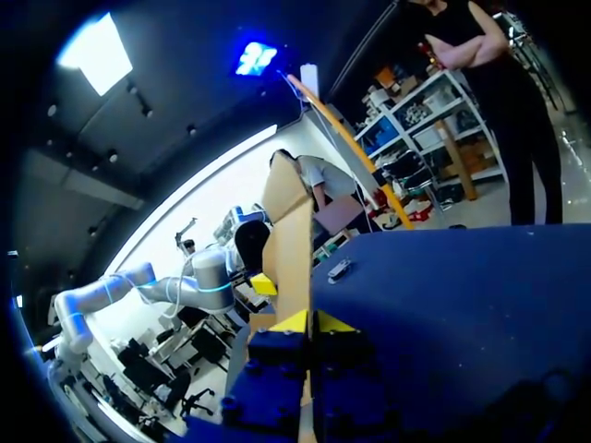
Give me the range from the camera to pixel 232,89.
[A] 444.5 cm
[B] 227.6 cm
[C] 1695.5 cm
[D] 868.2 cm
[B]

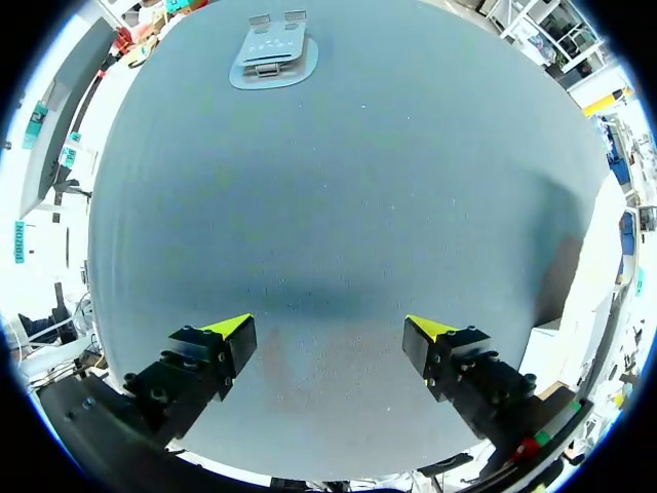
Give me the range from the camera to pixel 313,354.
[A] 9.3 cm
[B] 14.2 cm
[B]

